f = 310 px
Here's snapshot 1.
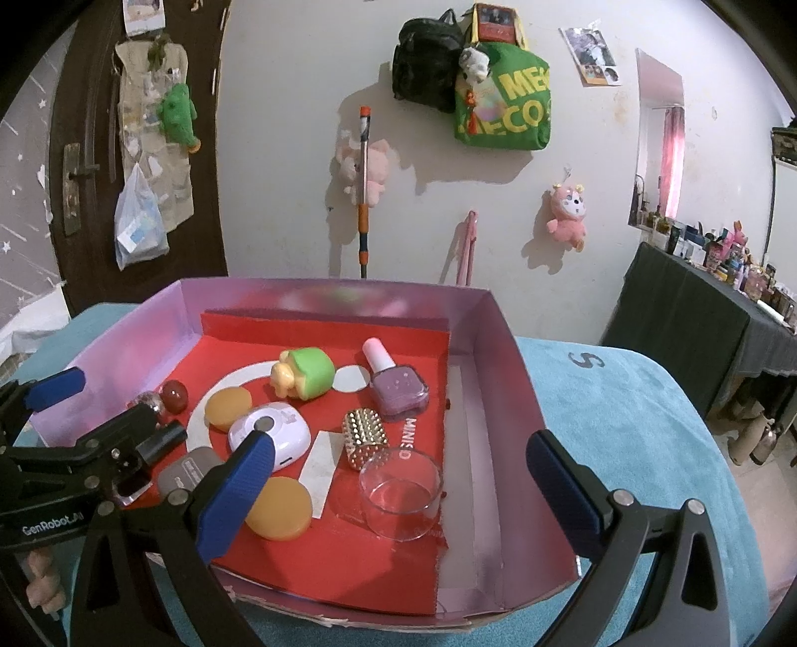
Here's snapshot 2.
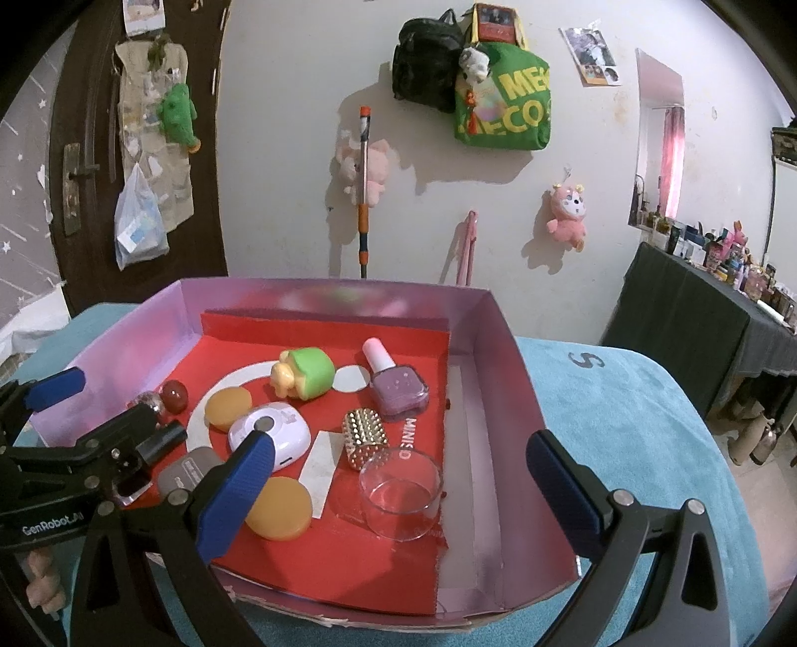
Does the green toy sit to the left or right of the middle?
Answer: left
